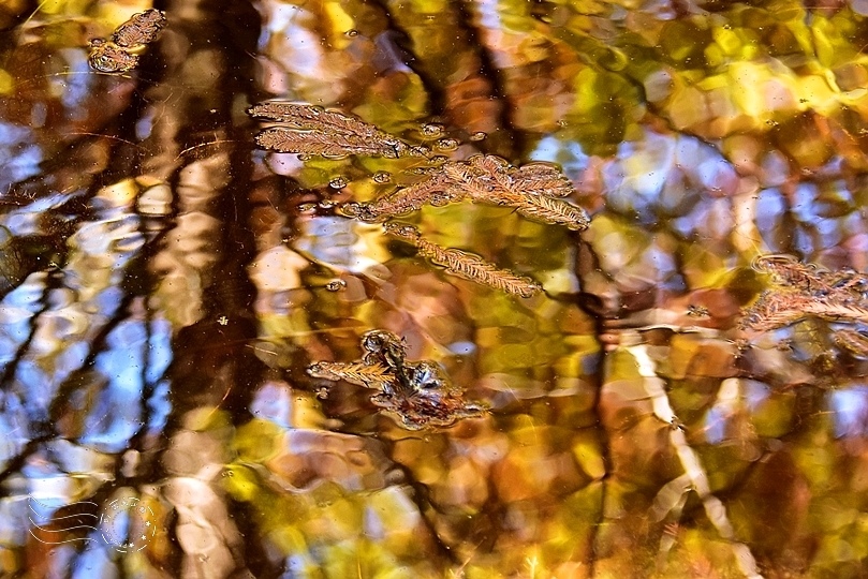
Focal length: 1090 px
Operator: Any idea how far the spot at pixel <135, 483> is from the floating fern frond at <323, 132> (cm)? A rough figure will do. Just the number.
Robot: 22
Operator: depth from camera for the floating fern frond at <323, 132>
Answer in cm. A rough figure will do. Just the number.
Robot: 62
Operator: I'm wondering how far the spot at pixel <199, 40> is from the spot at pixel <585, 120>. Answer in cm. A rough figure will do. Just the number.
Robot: 23
